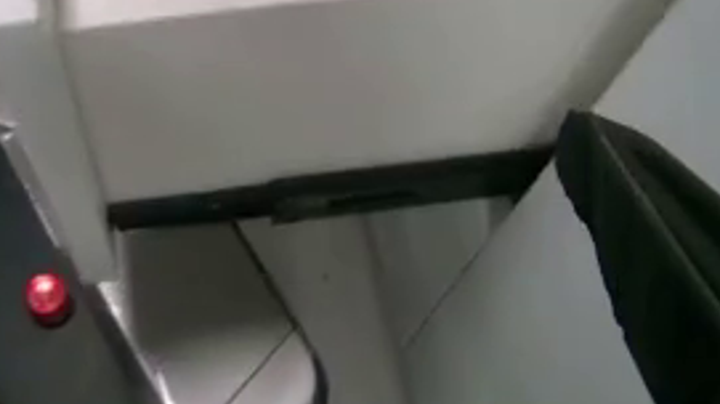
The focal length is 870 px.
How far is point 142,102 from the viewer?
11.52 inches

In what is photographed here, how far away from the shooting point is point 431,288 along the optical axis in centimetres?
53.9

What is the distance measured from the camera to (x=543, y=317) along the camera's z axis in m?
0.407

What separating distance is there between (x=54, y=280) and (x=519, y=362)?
26.3 cm

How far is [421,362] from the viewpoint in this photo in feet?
1.859

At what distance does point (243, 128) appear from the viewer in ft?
1.057

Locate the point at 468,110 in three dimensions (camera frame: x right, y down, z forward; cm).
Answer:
(3.9, -3.5, 34.5)

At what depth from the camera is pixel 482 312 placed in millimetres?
467

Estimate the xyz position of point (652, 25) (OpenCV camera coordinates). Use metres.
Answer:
(0.094, -0.059, 0.312)

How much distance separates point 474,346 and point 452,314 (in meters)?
0.029

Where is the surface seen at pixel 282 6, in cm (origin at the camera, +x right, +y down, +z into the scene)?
(-2.4, -5.9, 26.2)

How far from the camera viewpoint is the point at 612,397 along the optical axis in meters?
0.360

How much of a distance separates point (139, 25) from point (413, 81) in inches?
4.15

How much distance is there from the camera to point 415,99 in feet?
1.084

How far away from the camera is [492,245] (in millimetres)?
447

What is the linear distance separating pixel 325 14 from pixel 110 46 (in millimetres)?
67

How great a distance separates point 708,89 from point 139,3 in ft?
0.558
